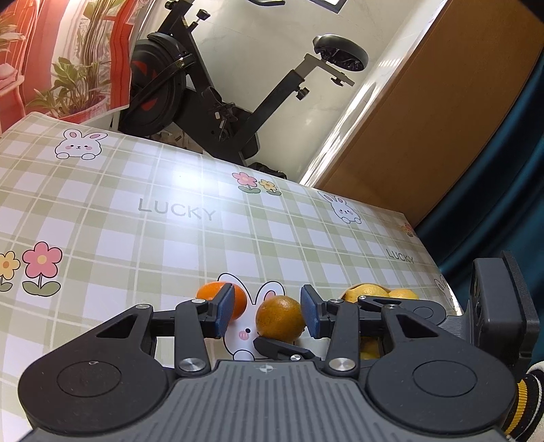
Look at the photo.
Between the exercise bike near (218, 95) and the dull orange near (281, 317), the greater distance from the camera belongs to the exercise bike.
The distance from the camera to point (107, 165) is 26.5 centimeters.
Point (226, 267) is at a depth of 25.2 centimeters.
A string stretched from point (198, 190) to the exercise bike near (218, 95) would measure 59.9 centimeters.
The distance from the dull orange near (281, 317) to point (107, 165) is 26.8 centimeters.
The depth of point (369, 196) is 65.8 centimeters.
